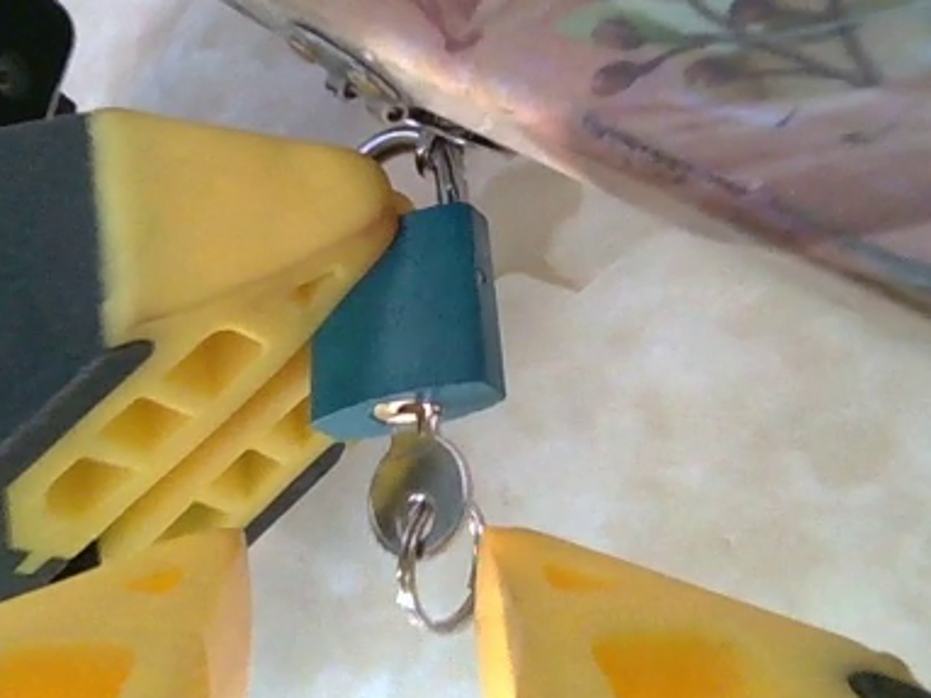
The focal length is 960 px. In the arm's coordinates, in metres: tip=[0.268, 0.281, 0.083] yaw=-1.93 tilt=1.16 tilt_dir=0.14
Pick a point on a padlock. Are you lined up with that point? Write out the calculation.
Padlock: at (414, 336)
Where the gripper would land if lowered straight down: (740, 617)
Gap right in the image ≈ -0.003 m
Gap up in the image ≈ 0.029 m
Image right, in the arm's axes = (cos(yaw), sin(yaw)) = (cos(-1.93), sin(-1.93)) = (-0.352, -0.936)
Image up, in the arm's axes = (-sin(yaw), cos(yaw)) = (0.936, -0.352)
Move = gap right * image right + gap up * image up = -0.003 * (-0.352, -0.936) + 0.029 * (0.936, -0.352) = (0.028, -0.007) m
Goal = tip + move = (0.268, 0.281) + (0.028, -0.007) = (0.296, 0.274) m
Length of the move = sqrt(0.028^2 + (-0.007)^2) = 0.029 m
Lined up (within 0.02 m)? 0.029 >= 0.02, so no
